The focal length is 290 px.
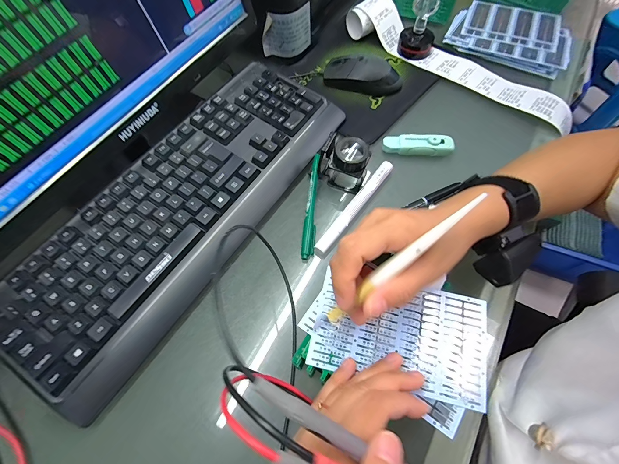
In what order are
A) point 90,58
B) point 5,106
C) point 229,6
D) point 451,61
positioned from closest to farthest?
point 5,106, point 90,58, point 229,6, point 451,61

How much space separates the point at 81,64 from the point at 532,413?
0.49 metres

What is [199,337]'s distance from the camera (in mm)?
292

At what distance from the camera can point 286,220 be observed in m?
0.35

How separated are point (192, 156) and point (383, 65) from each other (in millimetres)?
302

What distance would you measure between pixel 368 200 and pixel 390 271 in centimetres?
15.5

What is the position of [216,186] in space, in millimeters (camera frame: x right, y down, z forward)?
(-106, -52, 335)

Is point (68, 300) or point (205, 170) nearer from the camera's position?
point (68, 300)

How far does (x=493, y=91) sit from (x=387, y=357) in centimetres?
40.8

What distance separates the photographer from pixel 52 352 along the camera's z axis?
260 mm

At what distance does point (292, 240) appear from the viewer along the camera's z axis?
13.23 inches

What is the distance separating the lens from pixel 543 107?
0.40m

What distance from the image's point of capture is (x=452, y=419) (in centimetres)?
22.0

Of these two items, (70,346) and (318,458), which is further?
(70,346)

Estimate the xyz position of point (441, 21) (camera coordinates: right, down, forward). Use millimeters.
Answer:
(224, -359, 501)

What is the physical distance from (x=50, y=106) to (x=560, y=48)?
2.134ft

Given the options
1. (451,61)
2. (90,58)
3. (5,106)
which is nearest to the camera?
(5,106)

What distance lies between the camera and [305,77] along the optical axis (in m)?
0.46

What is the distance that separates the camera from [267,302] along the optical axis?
0.30 meters

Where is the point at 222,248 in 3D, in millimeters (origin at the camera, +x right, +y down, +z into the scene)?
(-96, 18, 324)

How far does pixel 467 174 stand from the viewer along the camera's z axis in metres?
0.42

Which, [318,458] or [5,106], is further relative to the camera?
[5,106]

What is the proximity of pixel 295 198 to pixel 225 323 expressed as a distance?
16.5 cm
